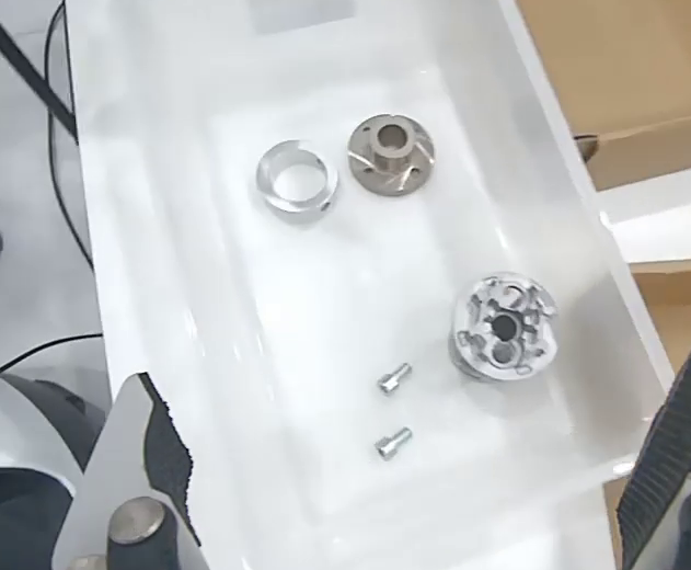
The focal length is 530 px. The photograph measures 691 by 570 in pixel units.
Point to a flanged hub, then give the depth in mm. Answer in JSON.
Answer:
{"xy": [392, 158], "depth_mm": 328}

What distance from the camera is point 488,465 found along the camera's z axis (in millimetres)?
287

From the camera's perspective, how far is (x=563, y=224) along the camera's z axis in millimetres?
255

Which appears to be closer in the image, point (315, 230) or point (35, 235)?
point (315, 230)

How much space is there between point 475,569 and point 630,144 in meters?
0.254

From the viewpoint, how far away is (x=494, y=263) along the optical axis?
0.323m

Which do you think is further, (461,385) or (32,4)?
(32,4)

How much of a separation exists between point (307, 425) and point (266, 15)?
23.6cm

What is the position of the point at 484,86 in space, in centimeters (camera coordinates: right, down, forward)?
(8.3, -11.8, 31.6)

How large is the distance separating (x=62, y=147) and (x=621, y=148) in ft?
4.028

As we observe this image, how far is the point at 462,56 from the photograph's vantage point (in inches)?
13.24

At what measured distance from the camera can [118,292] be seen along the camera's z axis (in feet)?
1.082

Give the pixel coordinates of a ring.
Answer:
(291,181)

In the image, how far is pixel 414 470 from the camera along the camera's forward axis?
289 mm

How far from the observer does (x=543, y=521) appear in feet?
0.905

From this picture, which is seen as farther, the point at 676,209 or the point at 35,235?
the point at 35,235

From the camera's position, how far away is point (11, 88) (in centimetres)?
128.3

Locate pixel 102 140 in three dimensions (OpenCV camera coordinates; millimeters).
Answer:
(-152, -88, 365)

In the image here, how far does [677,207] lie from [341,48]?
249mm
